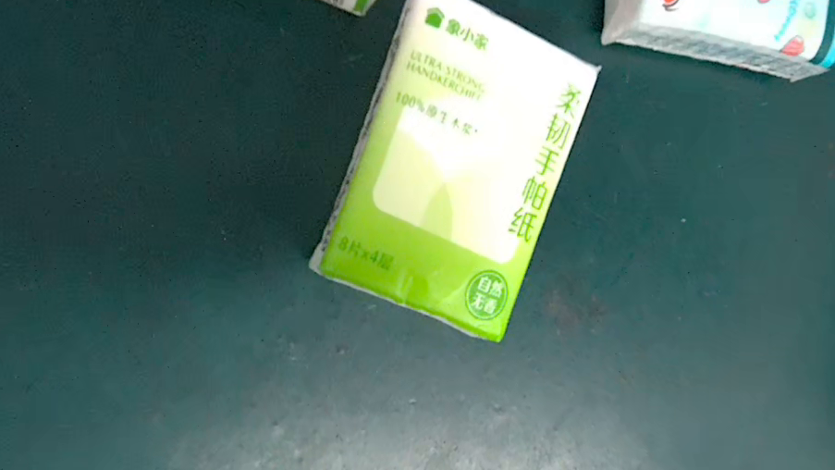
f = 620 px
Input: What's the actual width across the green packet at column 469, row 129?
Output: around 5.0 centimetres
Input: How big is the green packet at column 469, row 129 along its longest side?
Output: around 7.0 centimetres
